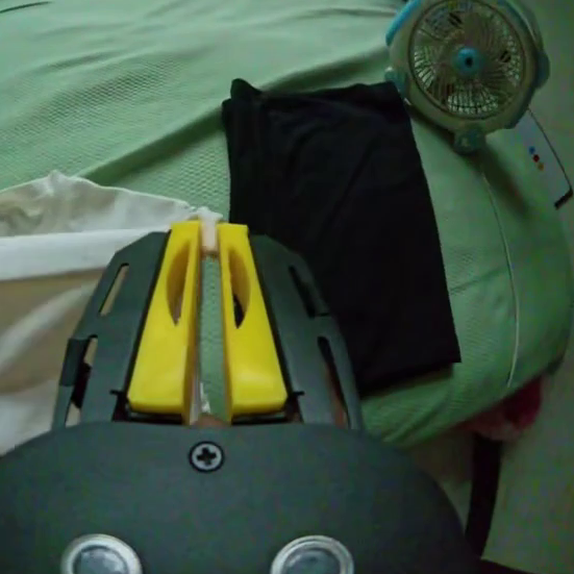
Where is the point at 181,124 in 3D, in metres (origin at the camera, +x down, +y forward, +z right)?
(-0.196, 0.298, -0.122)

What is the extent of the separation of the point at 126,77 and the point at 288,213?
0.319 metres

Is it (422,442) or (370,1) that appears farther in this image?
(370,1)

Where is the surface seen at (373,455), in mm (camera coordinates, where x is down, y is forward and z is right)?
(35, 56, 19)

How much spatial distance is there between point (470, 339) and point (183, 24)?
713 millimetres

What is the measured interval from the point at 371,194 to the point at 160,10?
55.7cm

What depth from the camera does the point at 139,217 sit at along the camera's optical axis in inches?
10.67

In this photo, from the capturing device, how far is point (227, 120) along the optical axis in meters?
0.315

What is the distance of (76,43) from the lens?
0.967 feet

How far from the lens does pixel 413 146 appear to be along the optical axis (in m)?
0.393

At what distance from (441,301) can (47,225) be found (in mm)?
486

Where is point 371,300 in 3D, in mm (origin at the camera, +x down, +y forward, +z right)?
(16, 321, 93)

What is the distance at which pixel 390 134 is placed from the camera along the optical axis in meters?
0.384

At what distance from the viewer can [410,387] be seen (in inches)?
13.53

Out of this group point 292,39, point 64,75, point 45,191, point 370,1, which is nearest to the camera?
point 45,191

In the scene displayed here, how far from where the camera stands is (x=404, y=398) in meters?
0.341

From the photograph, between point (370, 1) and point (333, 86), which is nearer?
point (333, 86)

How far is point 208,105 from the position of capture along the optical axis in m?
0.312

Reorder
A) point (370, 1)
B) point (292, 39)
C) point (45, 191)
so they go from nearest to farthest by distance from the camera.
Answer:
point (45, 191)
point (292, 39)
point (370, 1)

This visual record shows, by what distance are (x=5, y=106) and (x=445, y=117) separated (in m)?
0.748

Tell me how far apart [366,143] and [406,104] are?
0.216m

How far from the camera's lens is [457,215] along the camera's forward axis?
1.396 ft

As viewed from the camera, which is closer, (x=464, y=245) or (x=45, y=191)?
(x=45, y=191)
